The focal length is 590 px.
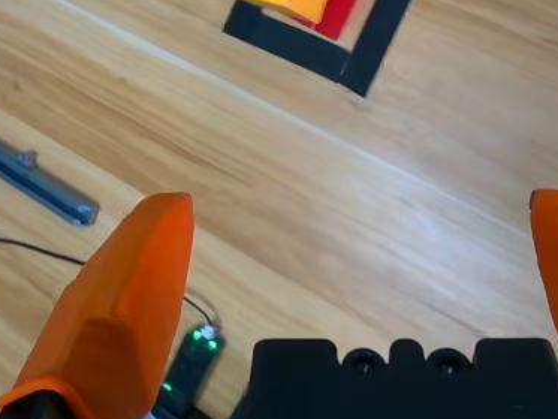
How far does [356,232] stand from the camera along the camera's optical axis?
34.3 cm

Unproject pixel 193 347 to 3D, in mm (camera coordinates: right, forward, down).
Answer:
(-53, 383, 87)

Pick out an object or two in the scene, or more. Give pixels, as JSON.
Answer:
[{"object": "thin black cable", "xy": [11, 241]}]

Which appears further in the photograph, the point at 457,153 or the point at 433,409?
the point at 457,153

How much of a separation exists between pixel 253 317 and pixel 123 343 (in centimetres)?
27.5

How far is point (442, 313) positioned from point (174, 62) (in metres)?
0.227

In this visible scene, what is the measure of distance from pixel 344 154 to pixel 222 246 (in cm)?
10.0

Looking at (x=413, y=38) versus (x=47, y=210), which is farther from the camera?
(x=47, y=210)

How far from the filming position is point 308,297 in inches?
14.16

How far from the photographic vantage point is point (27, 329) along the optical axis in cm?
45.2

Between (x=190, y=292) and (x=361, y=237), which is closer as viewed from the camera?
(x=361, y=237)

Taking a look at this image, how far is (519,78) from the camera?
11.68 inches

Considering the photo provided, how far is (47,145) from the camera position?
0.427m

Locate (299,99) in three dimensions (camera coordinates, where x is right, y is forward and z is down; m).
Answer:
(0.013, 0.348, -0.066)

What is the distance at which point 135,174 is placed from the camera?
1.313ft

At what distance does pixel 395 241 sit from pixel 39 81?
27.3 cm

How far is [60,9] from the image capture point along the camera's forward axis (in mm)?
410

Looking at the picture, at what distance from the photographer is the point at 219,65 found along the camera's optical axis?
367 mm
